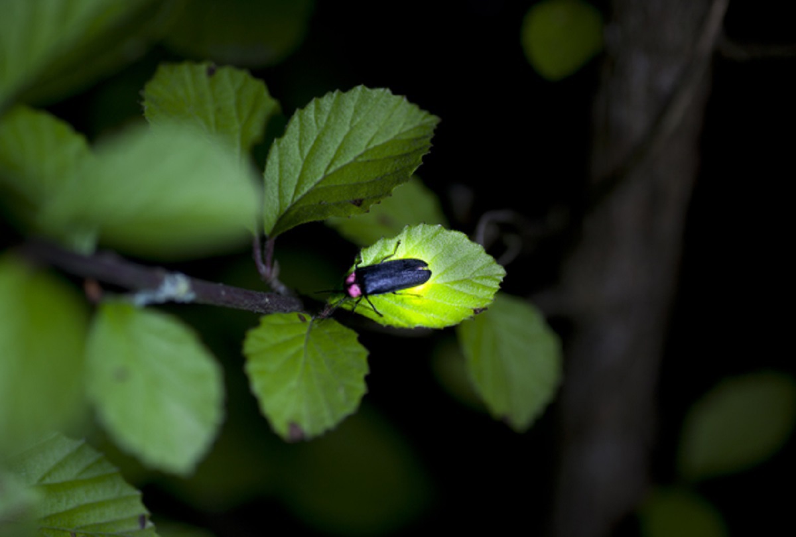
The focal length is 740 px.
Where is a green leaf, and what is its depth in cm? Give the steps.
Pixel: (158, 196)
Endpoints: (44, 207), (257, 191)
Apparent size = √((257 - 44)² + (207 - 191)²) = 214 px
Real size ≈ 2.2 cm
Depth = focal length × real size / apparent size = 740 × 2.2 / 214 = 7.6 cm
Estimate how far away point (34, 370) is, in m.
0.073
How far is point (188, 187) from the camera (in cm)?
7.5
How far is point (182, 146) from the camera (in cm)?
7.6
